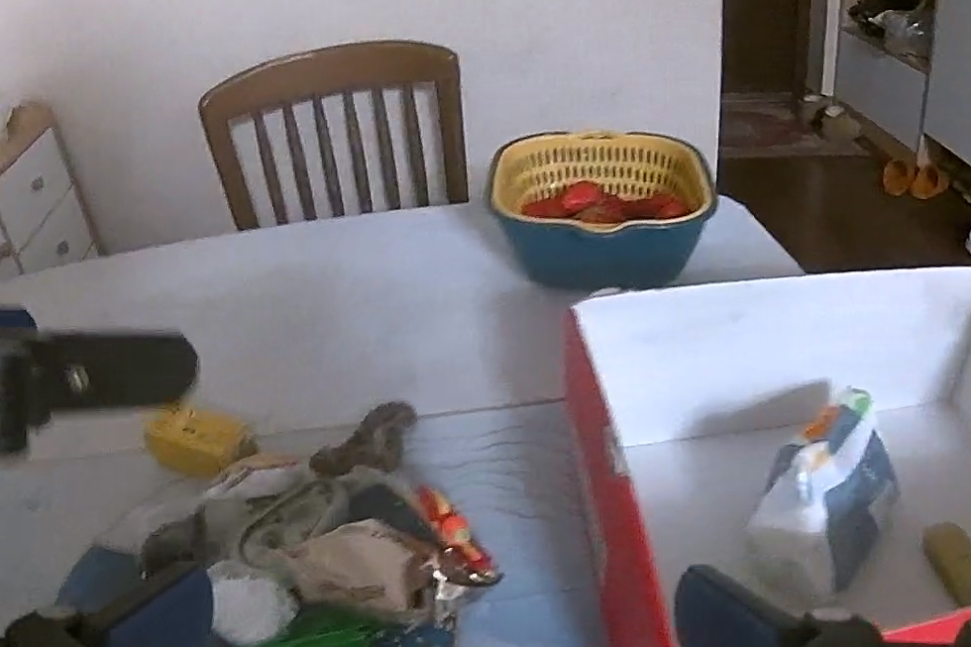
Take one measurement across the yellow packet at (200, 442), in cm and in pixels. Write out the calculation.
True size ≈ 4.7 cm
Opposite edges: (192, 478), (209, 408)
Apparent size = √((209 − 192)² + (478 − 408)²) = 72 px
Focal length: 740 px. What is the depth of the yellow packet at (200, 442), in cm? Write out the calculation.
Distance = focal length × true size ÷ apparent size = 740 × 4.7 ÷ 72 = 48.3 cm
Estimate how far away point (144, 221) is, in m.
1.365
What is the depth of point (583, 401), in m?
0.356
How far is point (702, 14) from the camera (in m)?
1.183
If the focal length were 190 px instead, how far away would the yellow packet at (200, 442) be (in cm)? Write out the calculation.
Distance = focal length × true size ÷ apparent size = 190 × 4.7 ÷ 72 = 12.4 cm
